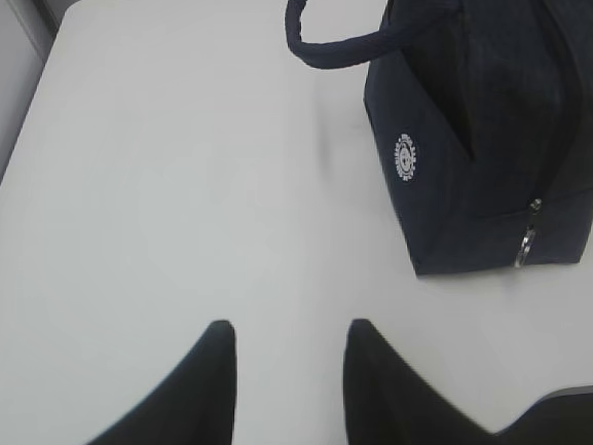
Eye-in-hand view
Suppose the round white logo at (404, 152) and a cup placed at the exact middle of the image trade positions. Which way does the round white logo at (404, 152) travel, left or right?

left

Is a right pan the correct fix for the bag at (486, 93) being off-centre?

yes

